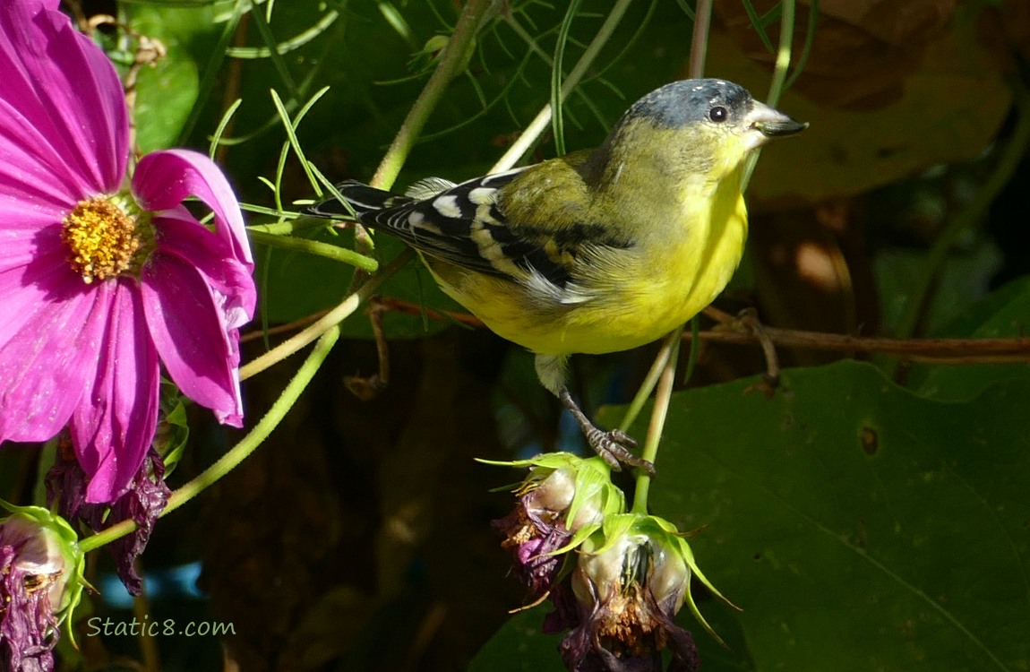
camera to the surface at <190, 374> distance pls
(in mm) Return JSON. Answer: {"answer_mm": 260}
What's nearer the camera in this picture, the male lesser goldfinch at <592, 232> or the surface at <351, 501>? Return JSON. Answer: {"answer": "male lesser goldfinch at <592, 232>"}
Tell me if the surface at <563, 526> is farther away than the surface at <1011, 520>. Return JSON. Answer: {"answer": false}
